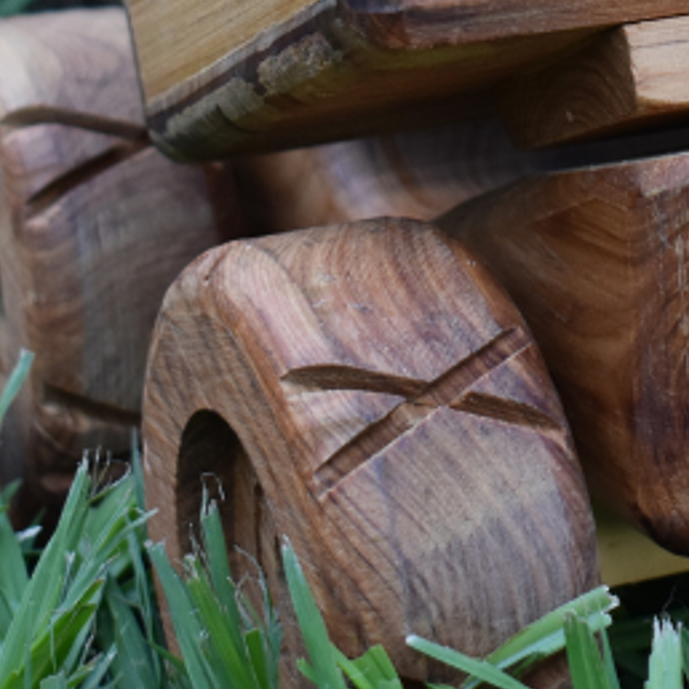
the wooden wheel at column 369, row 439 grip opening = 52 mm.
